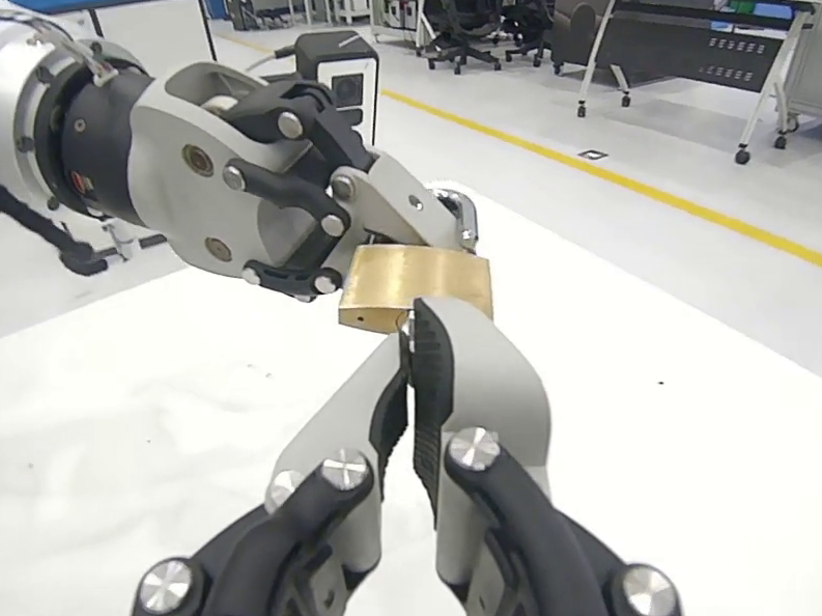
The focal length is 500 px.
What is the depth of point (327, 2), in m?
5.343
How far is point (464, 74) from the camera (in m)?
4.141
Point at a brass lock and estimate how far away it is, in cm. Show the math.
Position in the image: (389, 276)
Opposite edges: (344, 288), (490, 288)
Size in the image = 490 − 344 = 146 px
Actual size ≈ 4.4 cm
Depth = focal length × actual size / size in the image = 500 × 4.4 / 146 = 15.1 cm
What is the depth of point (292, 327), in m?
0.462
